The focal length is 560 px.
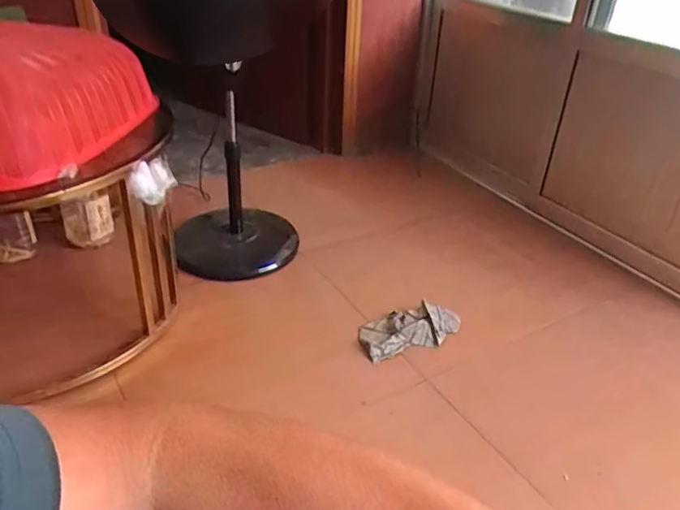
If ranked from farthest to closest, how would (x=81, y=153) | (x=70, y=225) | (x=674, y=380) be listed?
(x=70, y=225) → (x=674, y=380) → (x=81, y=153)

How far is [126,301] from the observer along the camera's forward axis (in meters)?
1.49

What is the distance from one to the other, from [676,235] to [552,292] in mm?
367

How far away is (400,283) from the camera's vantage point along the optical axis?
1.81m

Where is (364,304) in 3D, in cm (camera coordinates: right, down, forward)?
(7.8, 15.6, 178.2)

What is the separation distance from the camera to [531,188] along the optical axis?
1.92 metres

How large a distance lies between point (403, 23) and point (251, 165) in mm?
848

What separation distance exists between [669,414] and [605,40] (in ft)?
3.30

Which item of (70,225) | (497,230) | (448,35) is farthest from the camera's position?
(448,35)

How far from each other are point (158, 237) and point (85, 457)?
1193mm

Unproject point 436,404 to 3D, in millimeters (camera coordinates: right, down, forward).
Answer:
(211, 324, 1224)

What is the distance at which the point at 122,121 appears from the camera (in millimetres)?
1136

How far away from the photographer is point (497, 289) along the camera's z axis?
177.5cm

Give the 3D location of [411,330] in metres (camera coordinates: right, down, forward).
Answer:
(0.173, 0.181, 1.358)

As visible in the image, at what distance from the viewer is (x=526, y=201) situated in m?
1.93

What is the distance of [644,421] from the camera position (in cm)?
118.5

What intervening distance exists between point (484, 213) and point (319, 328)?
89.8 cm

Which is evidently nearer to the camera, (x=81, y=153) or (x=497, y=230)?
(x=81, y=153)

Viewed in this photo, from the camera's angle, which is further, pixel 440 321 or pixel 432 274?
pixel 432 274

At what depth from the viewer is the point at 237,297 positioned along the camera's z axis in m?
1.38

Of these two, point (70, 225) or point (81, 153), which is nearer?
point (81, 153)

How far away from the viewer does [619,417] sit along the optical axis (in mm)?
1194

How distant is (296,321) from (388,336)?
8.82 inches
